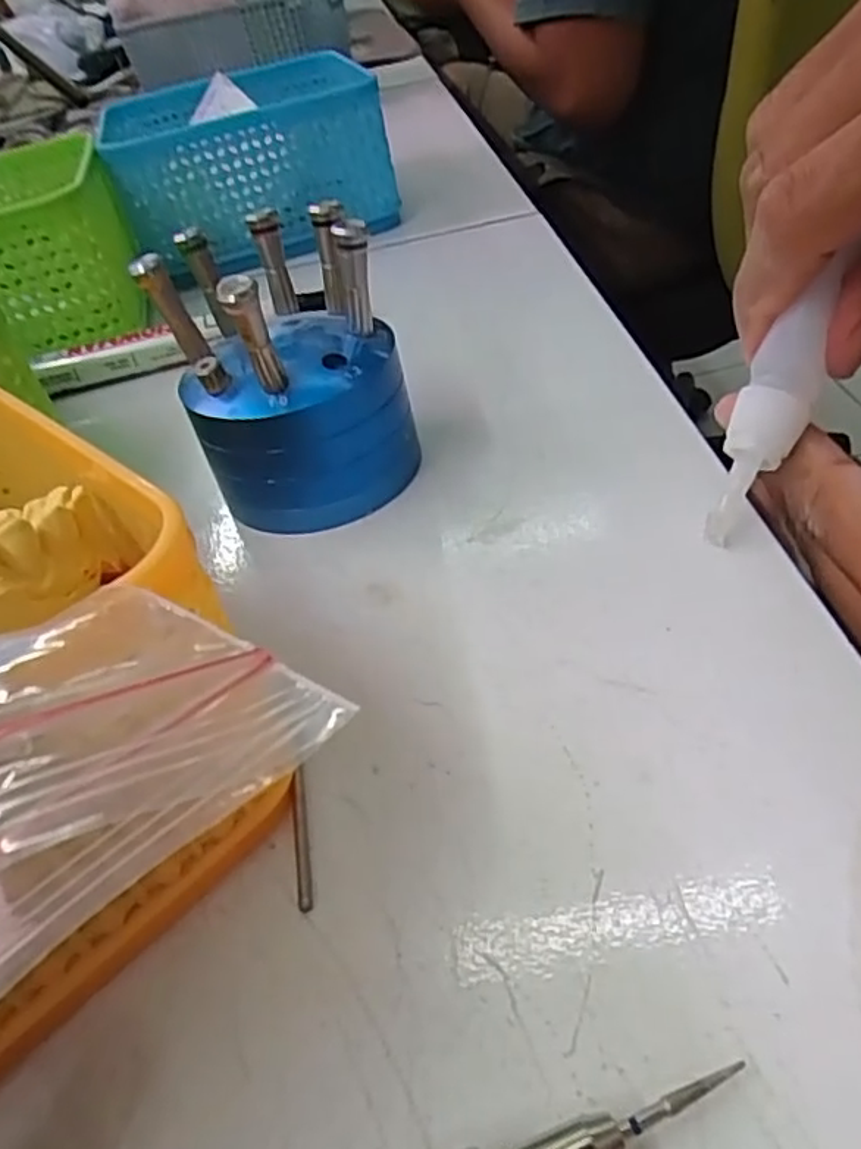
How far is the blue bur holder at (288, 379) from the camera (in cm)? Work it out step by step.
Opposite edges: (248, 216), (362, 518)
Real size ≈ 8.7 cm
Size in the image = √((362 - 248)² + (518 - 216)²) = 323 px
Focal length ≈ 820 px
Distance = focal length × real size / size in the image = 820 × 8.7 / 323 = 22.1 cm
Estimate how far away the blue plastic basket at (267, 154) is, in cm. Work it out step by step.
Opposite edges: (117, 204), (388, 136)
Real size ≈ 14.4 cm
Size in the image = √((388 - 117)² + (204 - 136)²) = 279 px
Distance = focal length × real size / size in the image = 820 × 14.4 / 279 = 42.3 cm
